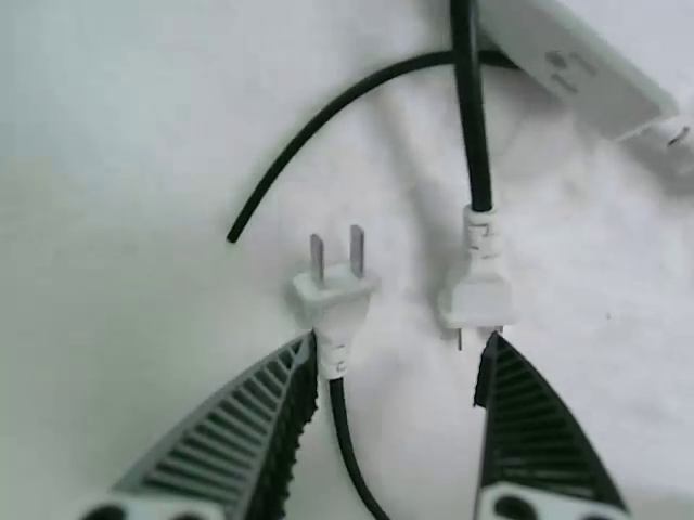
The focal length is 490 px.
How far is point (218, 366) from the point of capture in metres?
0.16

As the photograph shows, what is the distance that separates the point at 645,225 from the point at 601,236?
0.01 metres

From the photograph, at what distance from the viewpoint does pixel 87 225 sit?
147 mm

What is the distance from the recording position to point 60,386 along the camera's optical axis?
169mm

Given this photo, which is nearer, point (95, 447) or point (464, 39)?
point (464, 39)

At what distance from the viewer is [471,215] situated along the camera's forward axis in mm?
128

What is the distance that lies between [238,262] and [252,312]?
0.02 m

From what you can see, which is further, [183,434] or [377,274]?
[377,274]

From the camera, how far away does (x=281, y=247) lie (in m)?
0.15

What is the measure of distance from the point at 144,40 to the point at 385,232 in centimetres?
8.1

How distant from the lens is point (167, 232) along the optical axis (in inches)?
5.80

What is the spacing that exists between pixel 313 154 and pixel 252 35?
33 mm

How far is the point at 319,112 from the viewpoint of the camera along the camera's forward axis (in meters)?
0.13

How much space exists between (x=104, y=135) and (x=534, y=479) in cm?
13.2

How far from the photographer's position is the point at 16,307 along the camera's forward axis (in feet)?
0.51

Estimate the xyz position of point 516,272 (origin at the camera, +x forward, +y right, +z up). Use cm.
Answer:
(14.6, 5.3, -0.5)

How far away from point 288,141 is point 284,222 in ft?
0.08

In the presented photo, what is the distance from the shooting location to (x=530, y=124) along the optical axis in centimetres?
13.0

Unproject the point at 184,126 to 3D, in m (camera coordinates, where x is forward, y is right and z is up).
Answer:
(0.136, -0.042, 0.036)

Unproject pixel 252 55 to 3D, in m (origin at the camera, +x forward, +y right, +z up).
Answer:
(0.127, -0.022, 0.052)
